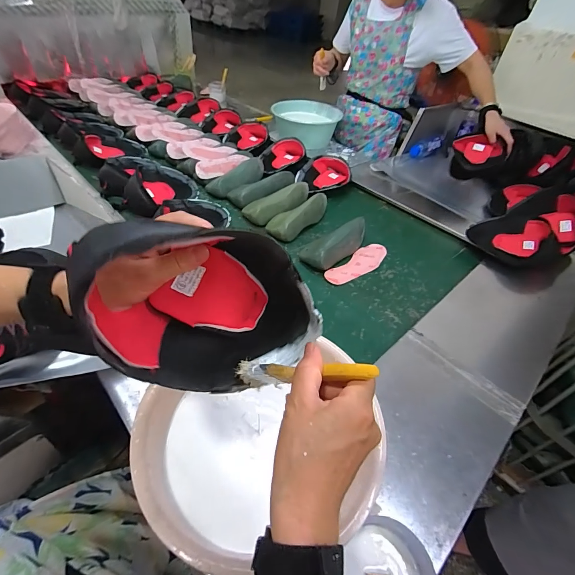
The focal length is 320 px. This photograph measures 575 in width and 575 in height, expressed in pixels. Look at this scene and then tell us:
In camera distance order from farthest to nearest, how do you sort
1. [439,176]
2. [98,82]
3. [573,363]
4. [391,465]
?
[98,82] → [439,176] → [573,363] → [391,465]

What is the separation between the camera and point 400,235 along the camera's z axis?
1.065 metres

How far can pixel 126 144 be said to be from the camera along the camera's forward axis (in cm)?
129.1

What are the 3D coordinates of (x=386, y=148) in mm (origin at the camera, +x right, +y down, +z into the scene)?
(470, -658, 1521)

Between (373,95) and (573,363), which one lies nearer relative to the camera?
(573,363)

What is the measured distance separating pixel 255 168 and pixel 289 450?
110.8 cm

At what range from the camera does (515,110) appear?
138.6 centimetres

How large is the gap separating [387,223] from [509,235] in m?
0.367

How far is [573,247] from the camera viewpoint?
94.0 cm

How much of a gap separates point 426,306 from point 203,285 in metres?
0.662

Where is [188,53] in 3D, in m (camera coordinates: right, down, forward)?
(-0.608, -1.435, 1.968)

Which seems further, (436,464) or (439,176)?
(439,176)

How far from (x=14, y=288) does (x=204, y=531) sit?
12.84 inches

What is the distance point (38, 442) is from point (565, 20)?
236.8 centimetres

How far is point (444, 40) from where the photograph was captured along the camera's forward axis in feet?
4.047

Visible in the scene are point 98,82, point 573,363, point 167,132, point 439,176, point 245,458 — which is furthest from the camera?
point 98,82

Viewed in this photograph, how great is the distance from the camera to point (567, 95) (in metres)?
1.261

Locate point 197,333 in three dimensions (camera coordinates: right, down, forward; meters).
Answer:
(-0.090, 0.046, 0.319)

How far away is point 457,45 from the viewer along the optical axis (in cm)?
122.4

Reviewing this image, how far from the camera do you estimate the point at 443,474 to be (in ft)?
1.639

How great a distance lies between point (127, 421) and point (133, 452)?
0.155 m

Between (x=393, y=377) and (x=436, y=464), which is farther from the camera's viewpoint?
(x=393, y=377)

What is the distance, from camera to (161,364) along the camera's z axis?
29.0 centimetres
